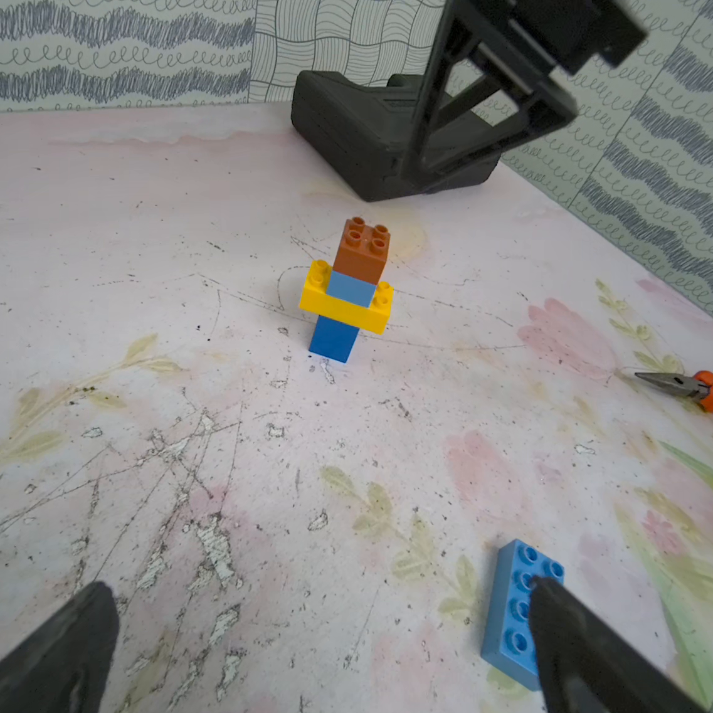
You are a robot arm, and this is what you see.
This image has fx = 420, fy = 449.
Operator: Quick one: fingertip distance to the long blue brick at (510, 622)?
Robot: 18.4 centimetres.
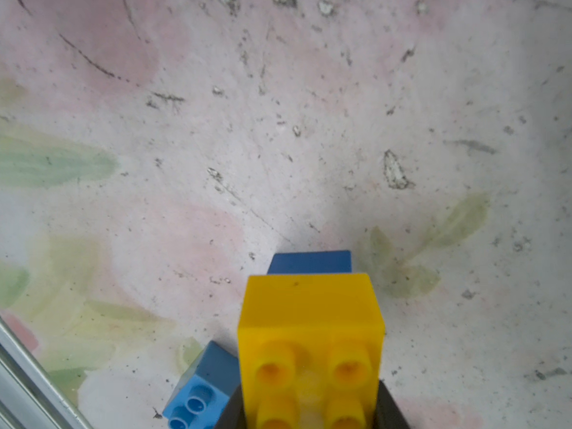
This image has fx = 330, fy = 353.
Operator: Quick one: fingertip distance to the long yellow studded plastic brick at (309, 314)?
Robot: 3.6 centimetres.
